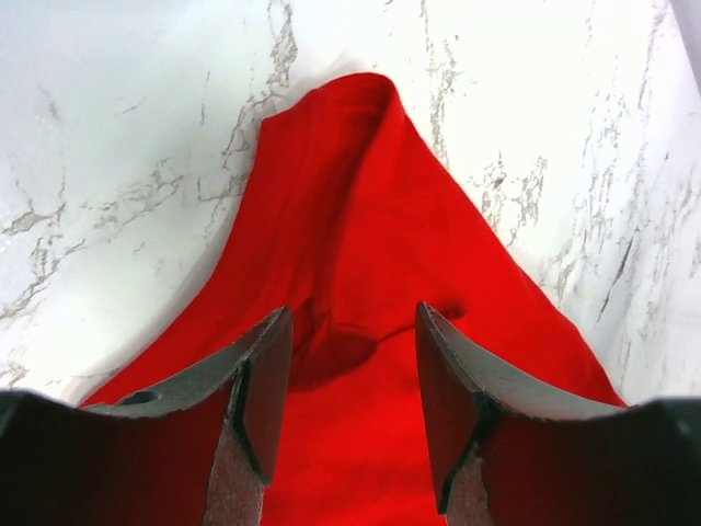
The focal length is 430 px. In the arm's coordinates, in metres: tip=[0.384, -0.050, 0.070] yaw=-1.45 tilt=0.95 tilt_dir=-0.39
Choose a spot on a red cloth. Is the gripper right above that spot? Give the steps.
Red cloth: at (354, 230)
Going straight down, the gripper lands at: (287, 297)
Gap right in the image: about 0.032 m
Gap up in the image: about 0.029 m
Image right, in the arm's axes = (cos(yaw), sin(yaw)) = (cos(-1.45), sin(-1.45)) = (0.121, -0.993)
Image up, in the arm's axes = (-sin(yaw), cos(yaw)) = (0.993, 0.121)
Move = gap right * image right + gap up * image up = 0.032 * (0.121, -0.993) + 0.029 * (0.993, 0.121) = (0.033, -0.028) m
Target = tip + move = (0.384, -0.050) + (0.033, -0.028) = (0.417, -0.078) m
Distance to move = sqrt(0.033^2 + (-0.028)^2) = 0.043 m
Lined up (within 0.02 m)? 0.043 >= 0.02, so no
